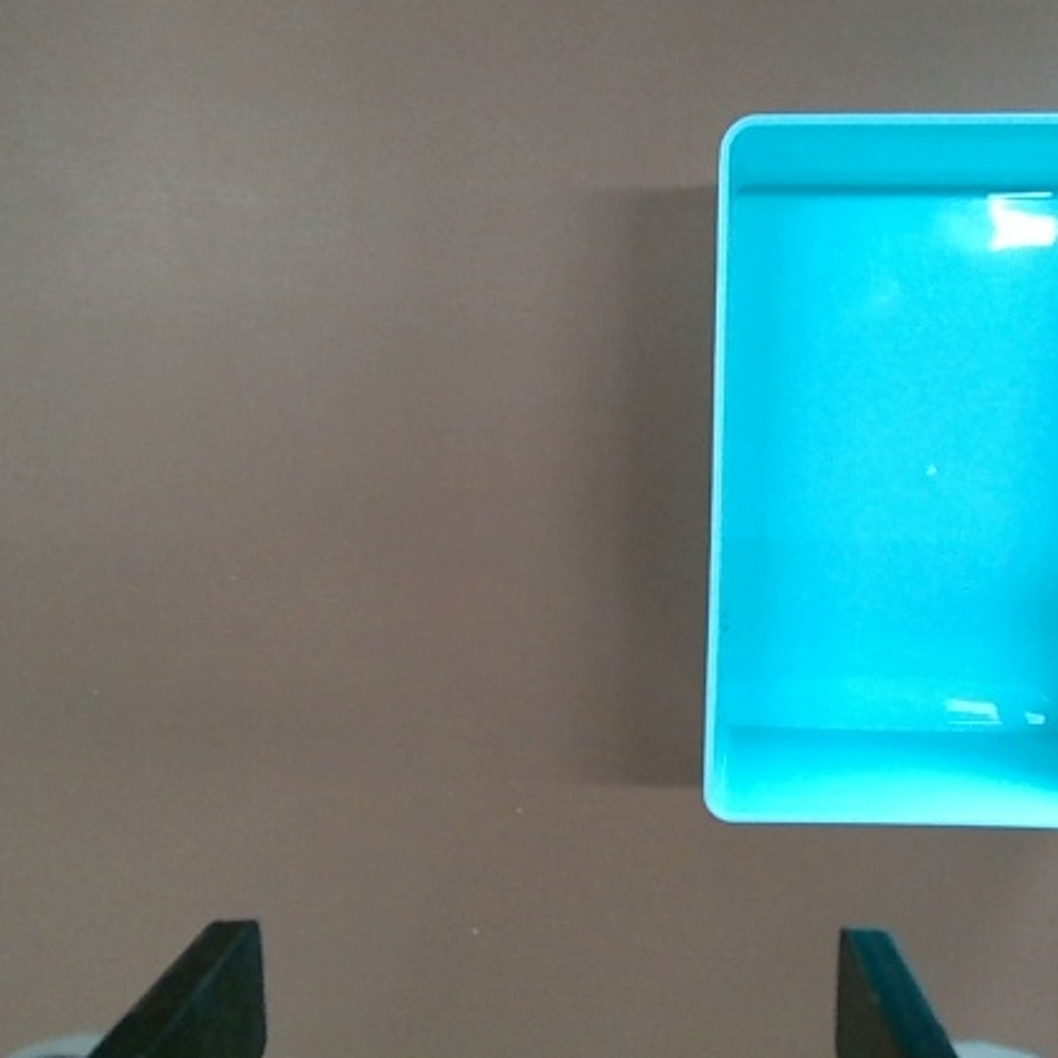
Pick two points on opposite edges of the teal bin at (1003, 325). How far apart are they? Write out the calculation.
True span ≈ 32.0 cm
Edge pixels: (997, 824), (1015, 113)
Apparent span = √((1015 − 997)² + (824 − 113)²) = 711 px
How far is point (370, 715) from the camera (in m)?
0.589
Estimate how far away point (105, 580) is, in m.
0.578
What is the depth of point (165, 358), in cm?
54.5
